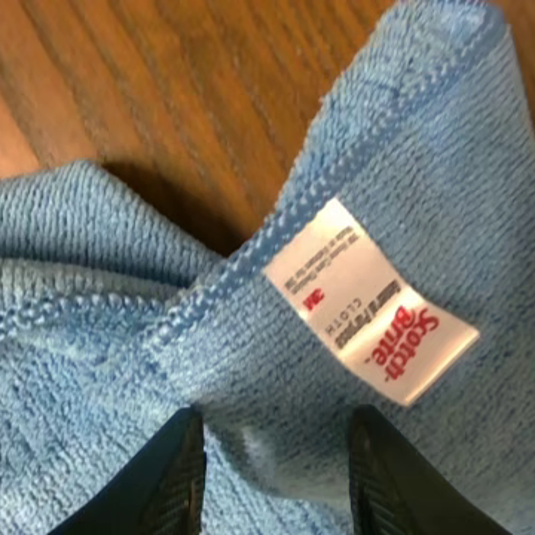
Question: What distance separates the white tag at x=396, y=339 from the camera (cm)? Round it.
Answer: Roughly 11 centimeters.

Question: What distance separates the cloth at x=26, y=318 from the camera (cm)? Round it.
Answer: Roughly 12 centimeters.

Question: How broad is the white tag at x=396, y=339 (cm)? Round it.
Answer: Roughly 2 centimeters.

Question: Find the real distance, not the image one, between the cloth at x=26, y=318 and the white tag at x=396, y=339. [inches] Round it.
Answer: Roughly 3 inches.

